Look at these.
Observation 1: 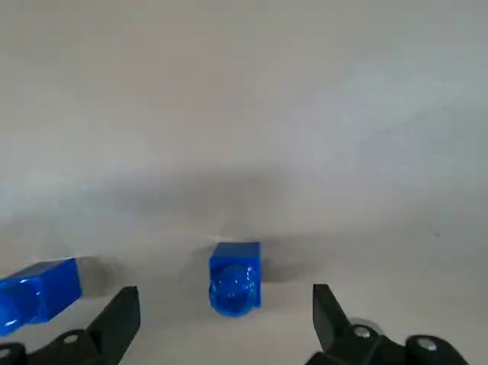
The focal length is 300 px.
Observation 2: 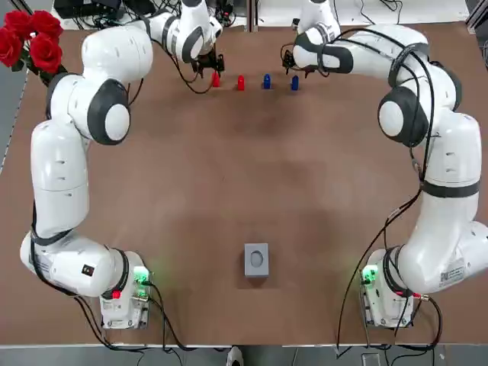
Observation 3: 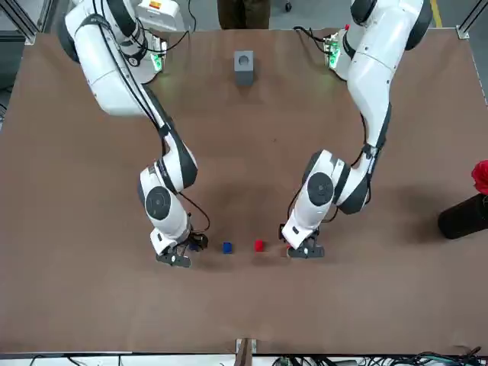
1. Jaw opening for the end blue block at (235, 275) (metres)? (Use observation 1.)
0.032
